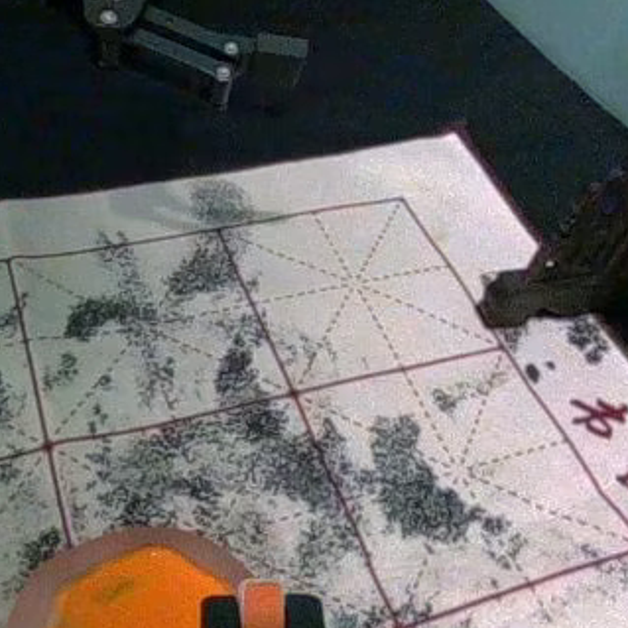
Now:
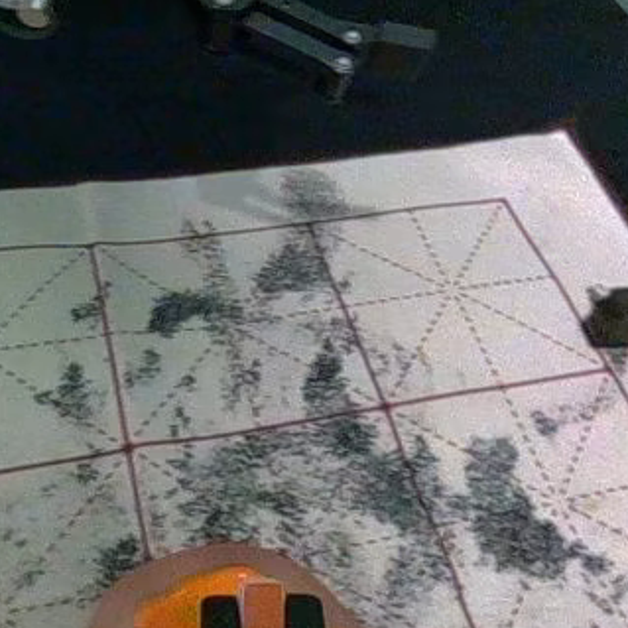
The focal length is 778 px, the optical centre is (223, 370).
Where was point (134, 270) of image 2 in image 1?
[51, 281]
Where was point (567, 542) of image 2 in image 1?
[468, 507]
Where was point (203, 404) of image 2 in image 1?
[120, 401]
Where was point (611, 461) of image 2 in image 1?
[507, 430]
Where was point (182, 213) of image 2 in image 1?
[96, 225]
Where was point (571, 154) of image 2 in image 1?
[463, 153]
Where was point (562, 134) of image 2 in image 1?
[453, 136]
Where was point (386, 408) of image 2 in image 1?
[295, 395]
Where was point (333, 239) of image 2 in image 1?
[241, 242]
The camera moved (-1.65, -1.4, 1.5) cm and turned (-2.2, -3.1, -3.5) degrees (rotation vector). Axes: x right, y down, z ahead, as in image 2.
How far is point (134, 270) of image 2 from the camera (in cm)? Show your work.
In image 1: (51, 281)
Lens distortion: small
With the camera's turn undone = (51, 281) rotated by (2.2, 3.1, 3.5) degrees = (100, 243)
Parallax in x = 100 - 134 = -34 px
Pixels from centre = 100 - 223 = -123 px
Depth = (focal length × move right - pixels from centre × move ahead) / parallax = (778 × (-1.65) - (-123) × 1.5) / (-34) = (-1283.7 - (-184.5)) / (-34) = -1099.2 / (-34) = 32.3 cm
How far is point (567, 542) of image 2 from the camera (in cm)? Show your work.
In image 1: (468, 507)
Lens distortion: small
With the camera's turn undone = (468, 507) rotated by (2.2, 3.1, 3.5) degrees = (505, 495)
Parallax in x = 505 - 567 = -62 px
Pixels from centre = 505 - 223 = 282 px
Depth = (focal length × move right - pixels from centre × move ahead) / parallax = (778 × (-1.65) - 282 × 1.5) / (-62) = (-1283.7 - 423) / (-62) = -1706.7 / (-62) = 27.5 cm
